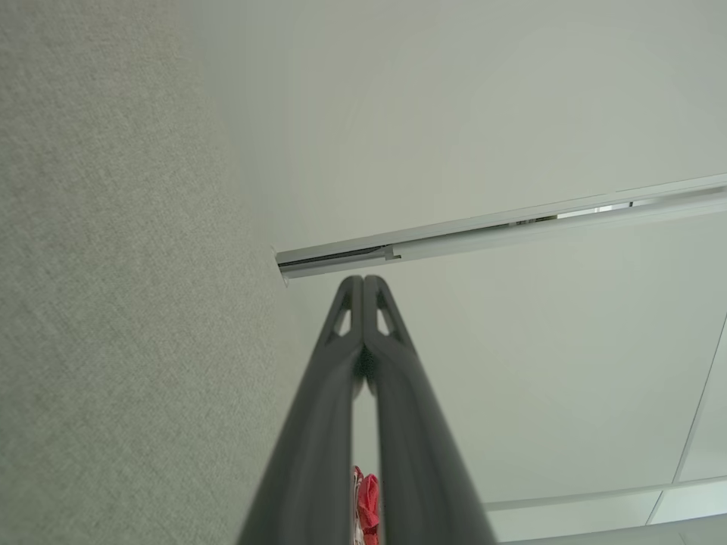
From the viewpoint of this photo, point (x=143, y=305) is eight inches away.
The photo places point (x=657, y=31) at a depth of twenty-four inches.
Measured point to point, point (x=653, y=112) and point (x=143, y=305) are thirty-four inches apart.
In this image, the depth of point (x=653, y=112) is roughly twenty-six inches.
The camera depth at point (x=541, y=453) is forty-four inches.
